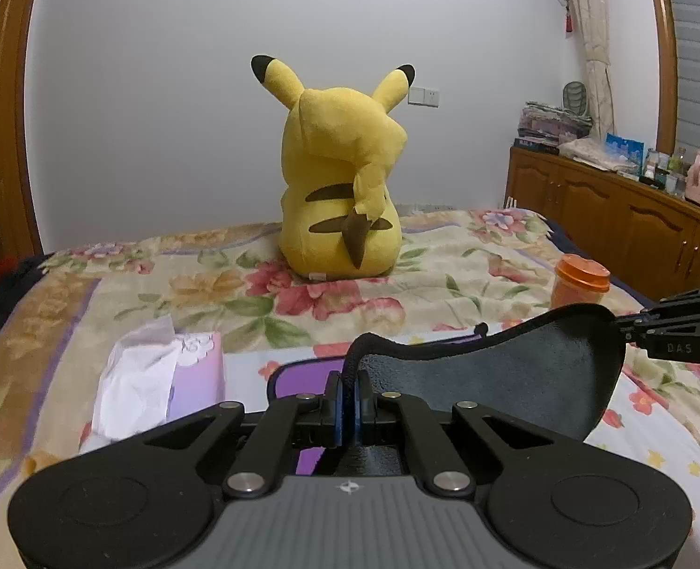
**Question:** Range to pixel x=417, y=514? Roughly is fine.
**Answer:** 2 in

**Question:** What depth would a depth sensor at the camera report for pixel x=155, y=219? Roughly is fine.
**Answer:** 56 in

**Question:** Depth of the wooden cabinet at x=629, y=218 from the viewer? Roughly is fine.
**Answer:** 42 in

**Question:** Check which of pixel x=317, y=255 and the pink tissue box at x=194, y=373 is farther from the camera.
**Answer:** pixel x=317, y=255

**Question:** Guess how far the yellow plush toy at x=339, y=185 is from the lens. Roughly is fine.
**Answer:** 24 in

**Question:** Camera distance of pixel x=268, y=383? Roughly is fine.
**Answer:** 14 in

